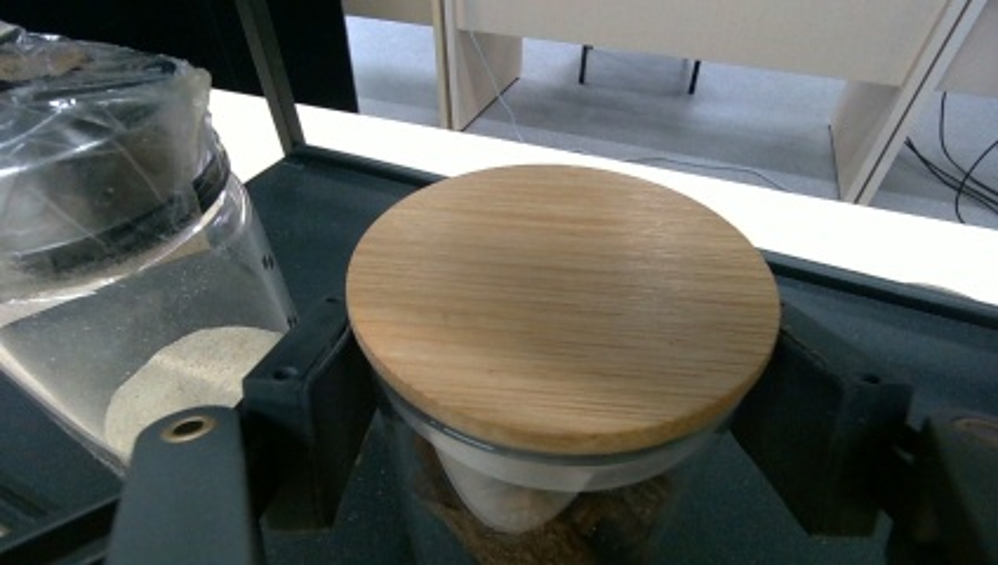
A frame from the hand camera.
Q: Measure the width of the round bamboo lid near (563, 300) from the image. Roughly is fine.
A: ~6 cm.
Q: Which is nearer to us in this shot, the round bamboo lid near (563, 300) or the jar near (147, 311)?
A: The round bamboo lid.
Q: If you stretched a string from the round bamboo lid near (563, 300) straight to the jar near (147, 311), how long would it be? Roughly is fine.
A: ~8 cm.
